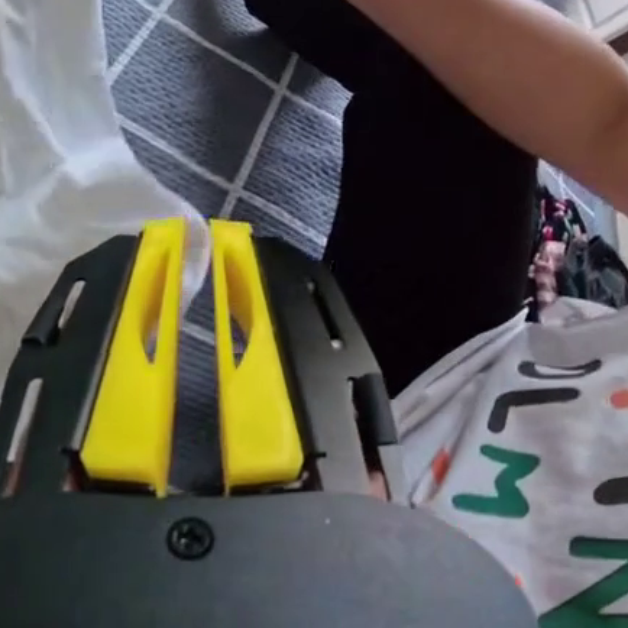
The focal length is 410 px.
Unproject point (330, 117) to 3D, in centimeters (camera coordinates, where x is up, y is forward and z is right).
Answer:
(27.4, 54.1, 3.4)

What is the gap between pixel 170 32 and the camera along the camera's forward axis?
40.5 centimetres

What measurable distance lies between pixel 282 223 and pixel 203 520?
1.493ft

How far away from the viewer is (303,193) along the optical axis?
0.506 m

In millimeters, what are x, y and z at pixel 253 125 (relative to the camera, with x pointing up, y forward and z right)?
(236, 472, -68)

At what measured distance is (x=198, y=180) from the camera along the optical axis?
0.430 meters

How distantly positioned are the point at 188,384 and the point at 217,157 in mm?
262

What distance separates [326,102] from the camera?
53.9 cm

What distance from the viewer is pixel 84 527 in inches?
1.93

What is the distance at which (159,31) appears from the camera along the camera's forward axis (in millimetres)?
397

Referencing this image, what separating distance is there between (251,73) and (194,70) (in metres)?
0.083

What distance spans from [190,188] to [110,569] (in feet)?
1.410

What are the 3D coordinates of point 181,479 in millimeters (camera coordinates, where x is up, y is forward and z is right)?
(-179, 401, -127)

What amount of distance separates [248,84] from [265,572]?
53.8 centimetres

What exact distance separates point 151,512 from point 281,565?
20 mm

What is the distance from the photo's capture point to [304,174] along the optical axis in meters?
0.508

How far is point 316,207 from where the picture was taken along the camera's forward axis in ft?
1.701

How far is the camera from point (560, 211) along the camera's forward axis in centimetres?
80.5
